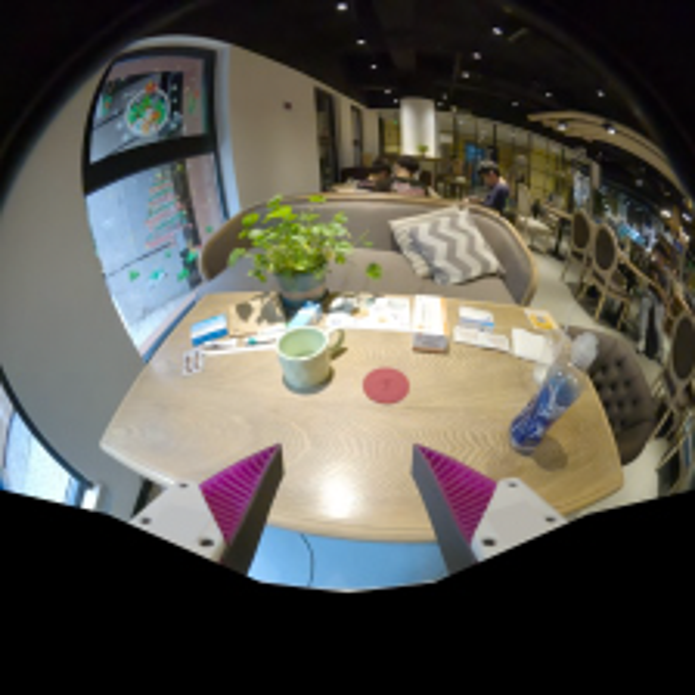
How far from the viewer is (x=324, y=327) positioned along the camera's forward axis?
0.58m

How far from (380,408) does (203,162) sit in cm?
207.0

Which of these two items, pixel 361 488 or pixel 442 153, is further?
pixel 442 153

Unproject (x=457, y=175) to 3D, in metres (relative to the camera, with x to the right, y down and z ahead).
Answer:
(2.283, -3.595, 4.527)

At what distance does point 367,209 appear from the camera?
1437 millimetres

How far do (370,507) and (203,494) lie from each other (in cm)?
27.2

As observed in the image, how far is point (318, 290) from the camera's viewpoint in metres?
0.65

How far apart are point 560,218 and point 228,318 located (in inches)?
202.18

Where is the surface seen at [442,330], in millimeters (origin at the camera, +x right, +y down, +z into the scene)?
(200, -34, 561)

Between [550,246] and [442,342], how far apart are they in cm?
461.5

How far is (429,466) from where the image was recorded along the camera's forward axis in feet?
0.38

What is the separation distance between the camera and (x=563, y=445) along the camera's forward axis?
0.32m

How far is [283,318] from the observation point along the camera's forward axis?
61.4 cm

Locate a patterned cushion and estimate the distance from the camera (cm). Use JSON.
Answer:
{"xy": [445, 246], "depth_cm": 119.7}

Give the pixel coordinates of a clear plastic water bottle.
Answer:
[550,395]

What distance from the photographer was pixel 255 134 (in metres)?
1.66

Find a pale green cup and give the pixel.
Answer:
(305, 355)

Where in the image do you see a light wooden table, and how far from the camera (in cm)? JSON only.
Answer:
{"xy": [311, 435], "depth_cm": 38.3}

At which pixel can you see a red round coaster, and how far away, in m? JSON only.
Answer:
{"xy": [386, 386], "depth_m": 0.450}

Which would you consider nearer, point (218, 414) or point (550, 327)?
point (218, 414)

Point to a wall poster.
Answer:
(147, 110)

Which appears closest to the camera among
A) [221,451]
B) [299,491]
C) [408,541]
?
[408,541]

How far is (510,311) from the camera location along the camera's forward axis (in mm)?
614
